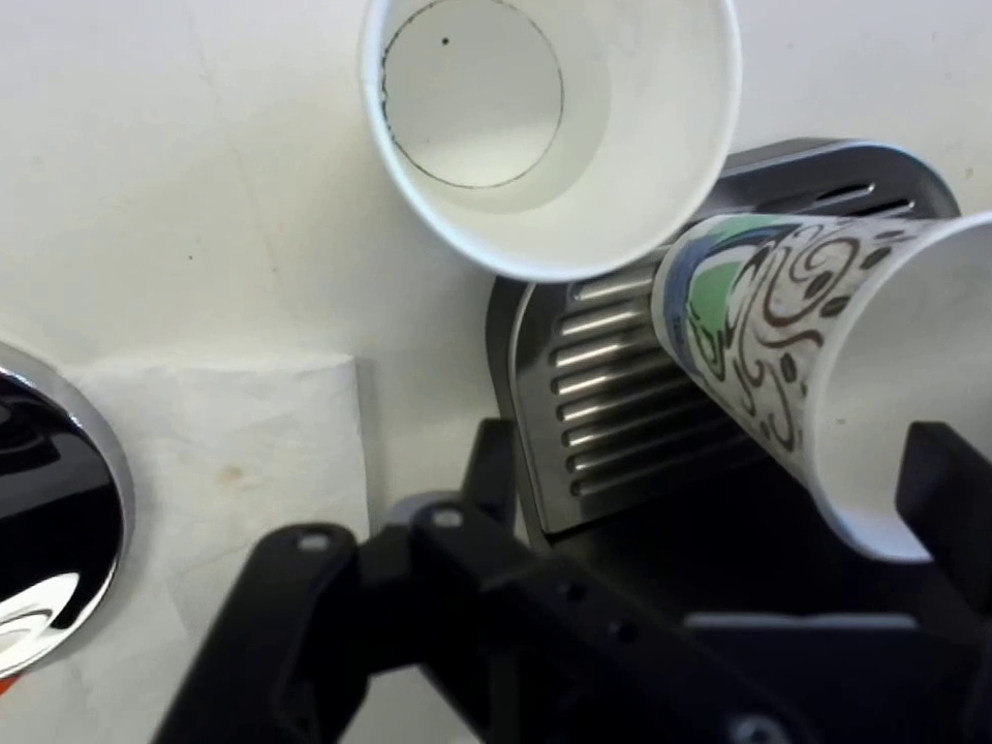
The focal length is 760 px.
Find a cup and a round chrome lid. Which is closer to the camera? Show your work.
Cup: at (884, 354), depth ≈ 20.6 cm
Round chrome lid: at (10, 451), depth ≈ 24.3 cm
Depths: 20.6 < 24.3
Closer to the camera: cup
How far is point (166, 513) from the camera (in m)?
0.275
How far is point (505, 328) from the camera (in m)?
0.269
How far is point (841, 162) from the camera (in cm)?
28.1
